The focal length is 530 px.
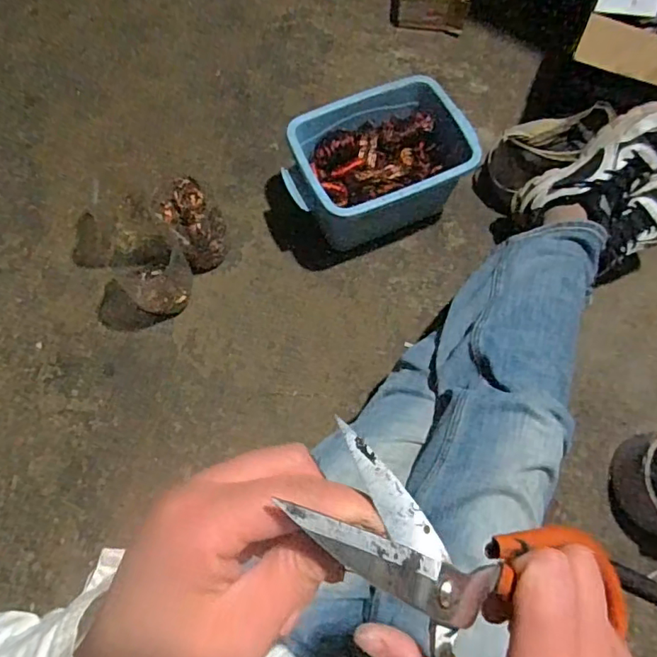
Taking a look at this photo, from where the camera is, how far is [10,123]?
974mm

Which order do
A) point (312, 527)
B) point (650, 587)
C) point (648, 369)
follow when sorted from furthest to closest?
1. point (648, 369)
2. point (650, 587)
3. point (312, 527)

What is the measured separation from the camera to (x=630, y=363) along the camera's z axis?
0.853 meters

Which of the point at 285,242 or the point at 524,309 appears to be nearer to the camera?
the point at 524,309

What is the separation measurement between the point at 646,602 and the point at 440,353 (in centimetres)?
47.0

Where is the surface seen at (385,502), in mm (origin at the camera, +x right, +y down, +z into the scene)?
(22, 66, 201)

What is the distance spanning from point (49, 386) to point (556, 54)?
1.078 meters

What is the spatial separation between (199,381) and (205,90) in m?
0.564

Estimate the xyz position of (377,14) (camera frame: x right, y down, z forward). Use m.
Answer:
(0.099, -0.633, 1.072)

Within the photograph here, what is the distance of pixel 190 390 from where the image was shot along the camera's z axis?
2.755ft

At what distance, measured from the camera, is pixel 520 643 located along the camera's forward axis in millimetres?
209

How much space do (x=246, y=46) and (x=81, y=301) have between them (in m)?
0.597

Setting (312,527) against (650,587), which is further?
(650,587)

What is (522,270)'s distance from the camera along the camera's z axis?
2.346 feet

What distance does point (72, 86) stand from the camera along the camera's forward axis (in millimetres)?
1005

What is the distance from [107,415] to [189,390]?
0.130 meters

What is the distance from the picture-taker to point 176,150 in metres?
0.953

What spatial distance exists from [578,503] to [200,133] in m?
0.884

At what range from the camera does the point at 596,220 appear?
2.396 ft

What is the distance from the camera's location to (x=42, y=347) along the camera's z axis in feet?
2.822

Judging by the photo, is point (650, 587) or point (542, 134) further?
point (542, 134)

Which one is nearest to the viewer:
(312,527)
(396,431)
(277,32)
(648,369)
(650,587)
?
(312,527)

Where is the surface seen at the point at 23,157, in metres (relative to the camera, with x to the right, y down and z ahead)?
(-0.548, -0.307, 0.954)
